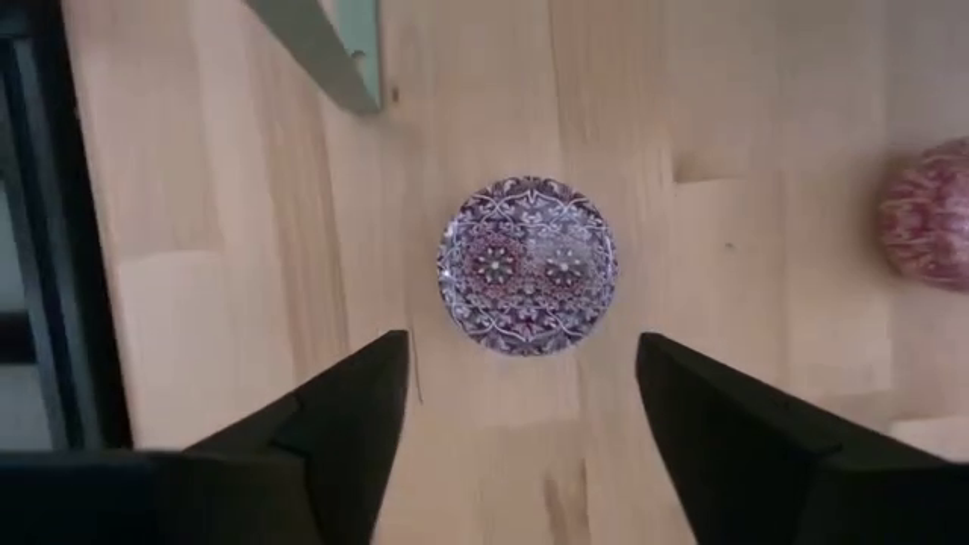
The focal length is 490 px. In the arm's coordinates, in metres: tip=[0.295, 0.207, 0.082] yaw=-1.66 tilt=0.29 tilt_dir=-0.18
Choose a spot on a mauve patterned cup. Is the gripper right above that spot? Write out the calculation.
Mauve patterned cup: pixel (529, 264)
Going straight down, the gripper lands at: (509, 317)
Offset right in the picture ≈ 0.006 m
Offset up in the picture ≈ 0.018 m
Picture right, in the arm's axes = (cos(yaw), sin(yaw)) = (cos(-1.66), sin(-1.66)) = (-0.089, -0.996)
Picture up, in the arm's axes = (-sin(yaw), cos(yaw)) = (0.996, -0.089)
Move = offset right · picture right + offset up · picture up = 0.006 · (-0.089, -0.996) + 0.018 · (0.996, -0.089) = (0.017, -0.008) m
Goal = tip + move = (0.295, 0.207) + (0.017, -0.008) = (0.312, 0.199) m
Distance to move = √(0.017² + (-0.008)²) = 0.019 m
Lined up (within 0.02 m)? 0.019 < 0.02, so yes
